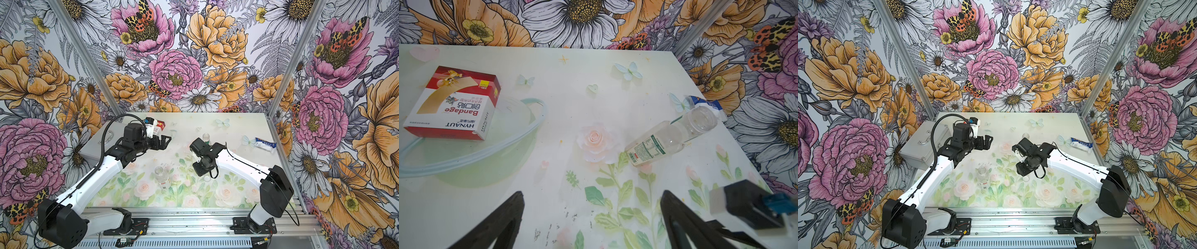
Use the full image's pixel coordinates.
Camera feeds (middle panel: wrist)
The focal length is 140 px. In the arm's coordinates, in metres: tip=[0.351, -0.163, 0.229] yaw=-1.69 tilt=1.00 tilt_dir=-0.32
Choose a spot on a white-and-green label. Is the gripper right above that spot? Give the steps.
White-and-green label: pixel (647, 150)
Going straight down, the gripper lands at: (561, 200)
Gap right in the image ≈ 0.166 m
Gap up in the image ≈ 0.089 m
Image right, in the arm's axes = (cos(yaw), sin(yaw)) = (cos(-1.69), sin(-1.69)) = (-0.119, -0.993)
Image up, in the arm's axes = (-sin(yaw), cos(yaw)) = (0.993, -0.119)
Move = gap right · image right + gap up · image up = 0.166 · (-0.119, -0.993) + 0.089 · (0.993, -0.119) = (0.069, -0.175) m
New position = tip + move = (0.351, -0.163) + (0.069, -0.175) = (0.420, -0.338) m
Length of the move = √(0.069² + (-0.175)²) = 0.188 m
Lined up (within 0.02 m)? 0.188 ≥ 0.02, so no
